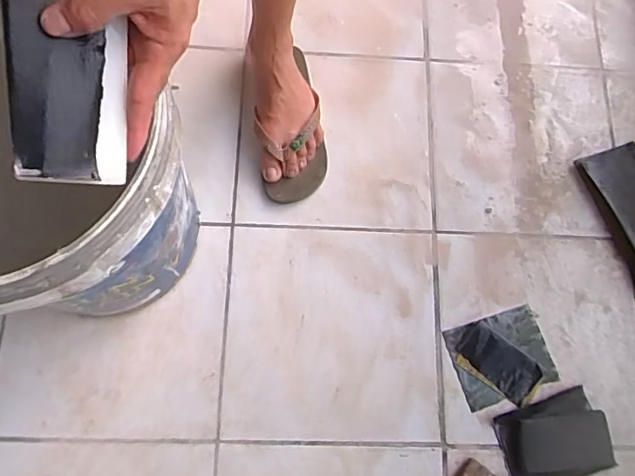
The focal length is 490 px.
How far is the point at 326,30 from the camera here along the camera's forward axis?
860 millimetres

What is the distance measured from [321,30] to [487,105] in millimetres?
314

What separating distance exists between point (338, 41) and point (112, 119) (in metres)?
0.58

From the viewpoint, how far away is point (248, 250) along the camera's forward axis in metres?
0.73

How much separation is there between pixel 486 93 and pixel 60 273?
2.329 ft

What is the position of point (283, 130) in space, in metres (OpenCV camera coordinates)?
(-0.052, -0.161, 0.733)

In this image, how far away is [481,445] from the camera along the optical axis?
0.67 m

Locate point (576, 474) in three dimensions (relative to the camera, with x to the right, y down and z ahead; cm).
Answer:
(35.5, 32.4, 65.9)

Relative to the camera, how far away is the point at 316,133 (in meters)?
0.76

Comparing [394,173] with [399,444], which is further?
[394,173]

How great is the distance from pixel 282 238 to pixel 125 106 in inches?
15.47

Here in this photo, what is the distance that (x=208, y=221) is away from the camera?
2.430 ft

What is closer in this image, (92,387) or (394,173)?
(92,387)

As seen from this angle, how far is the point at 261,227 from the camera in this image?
29.39 inches

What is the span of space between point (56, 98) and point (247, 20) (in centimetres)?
56.7

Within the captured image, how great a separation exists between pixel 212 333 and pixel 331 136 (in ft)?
1.18

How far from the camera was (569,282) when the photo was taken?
2.419ft

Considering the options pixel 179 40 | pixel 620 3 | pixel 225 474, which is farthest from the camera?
pixel 620 3

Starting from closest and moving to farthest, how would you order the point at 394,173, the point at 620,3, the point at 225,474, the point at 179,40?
the point at 179,40, the point at 225,474, the point at 394,173, the point at 620,3

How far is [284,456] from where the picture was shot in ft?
2.16

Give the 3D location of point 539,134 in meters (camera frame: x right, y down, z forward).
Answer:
(0.373, -0.174, 0.822)

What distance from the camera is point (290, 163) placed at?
2.451 feet

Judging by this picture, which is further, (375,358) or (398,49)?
(398,49)
